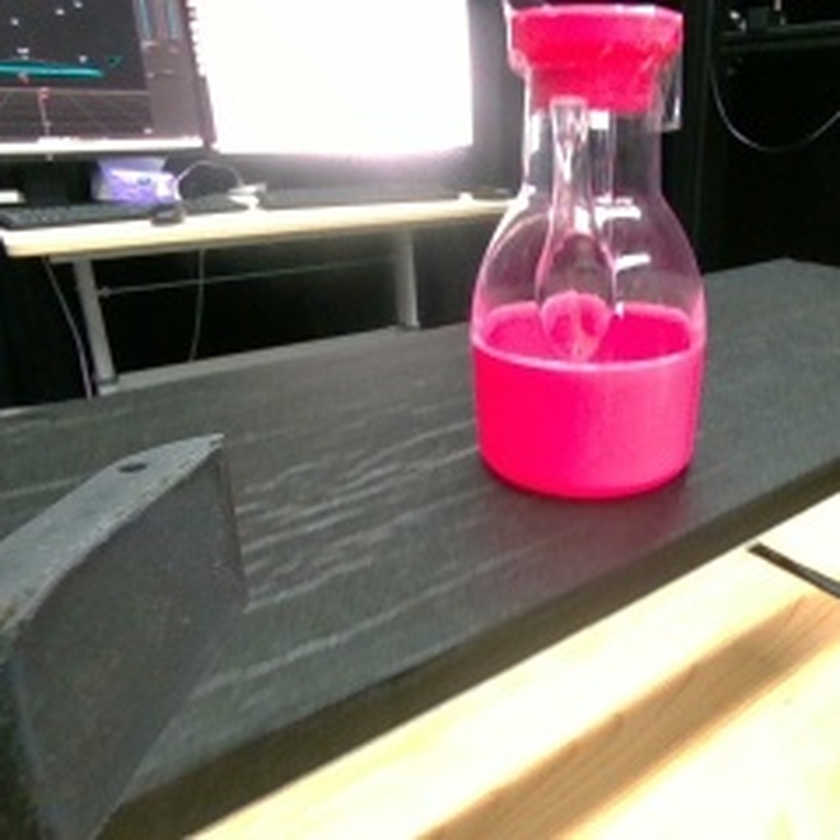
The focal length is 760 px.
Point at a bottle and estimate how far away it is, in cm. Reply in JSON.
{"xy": [586, 309], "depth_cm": 19.1}
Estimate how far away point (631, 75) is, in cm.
17.6
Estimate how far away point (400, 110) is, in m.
1.800
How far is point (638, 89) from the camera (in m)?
0.179
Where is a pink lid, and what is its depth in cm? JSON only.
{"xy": [589, 50], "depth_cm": 17.1}
